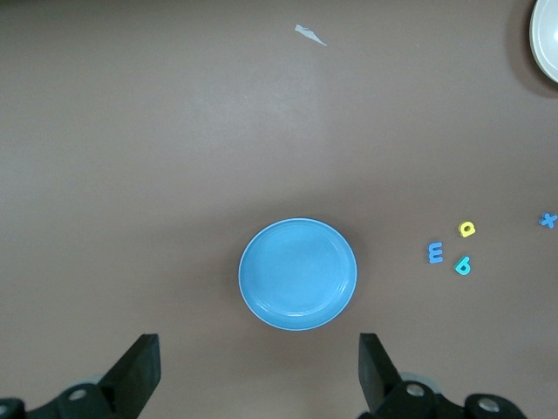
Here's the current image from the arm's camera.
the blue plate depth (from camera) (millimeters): 580
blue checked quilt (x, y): not in view
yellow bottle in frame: no
